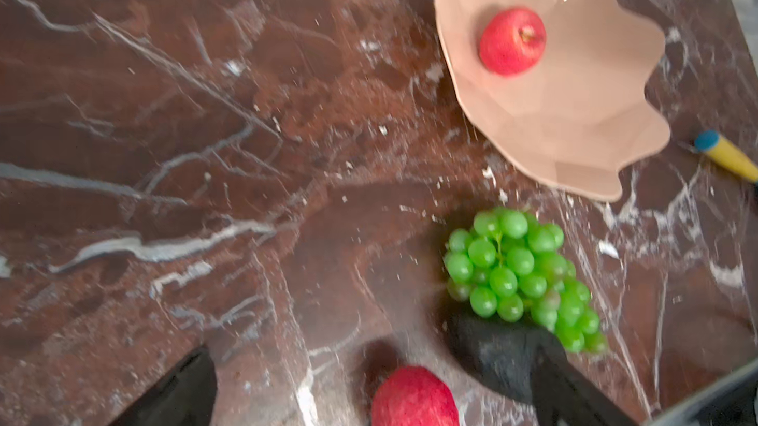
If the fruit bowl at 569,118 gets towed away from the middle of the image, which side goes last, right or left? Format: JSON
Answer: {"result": "left"}
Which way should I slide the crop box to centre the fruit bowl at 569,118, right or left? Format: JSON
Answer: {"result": "right"}
